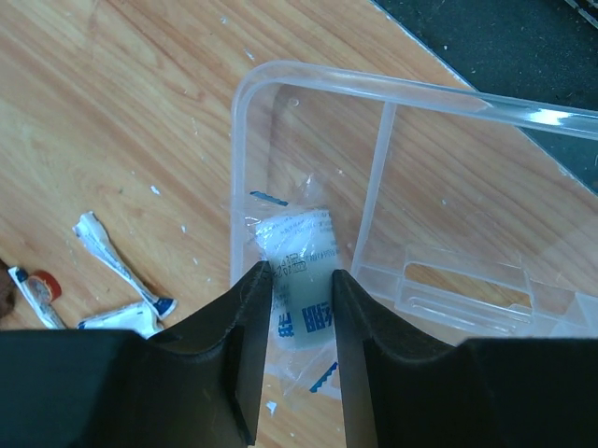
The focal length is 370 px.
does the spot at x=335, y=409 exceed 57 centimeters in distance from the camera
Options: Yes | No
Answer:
No
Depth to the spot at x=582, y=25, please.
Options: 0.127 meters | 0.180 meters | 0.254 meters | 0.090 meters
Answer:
0.127 meters
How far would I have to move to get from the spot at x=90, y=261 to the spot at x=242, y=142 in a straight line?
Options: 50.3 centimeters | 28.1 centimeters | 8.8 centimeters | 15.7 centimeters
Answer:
15.7 centimeters
